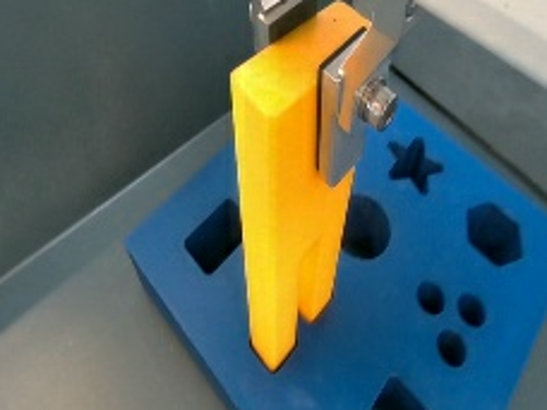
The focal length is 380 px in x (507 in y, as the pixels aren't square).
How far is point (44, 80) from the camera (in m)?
0.26
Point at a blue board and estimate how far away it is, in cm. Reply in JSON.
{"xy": [397, 396], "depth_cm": 22.8}
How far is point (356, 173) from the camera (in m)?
0.29
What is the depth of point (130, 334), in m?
0.27
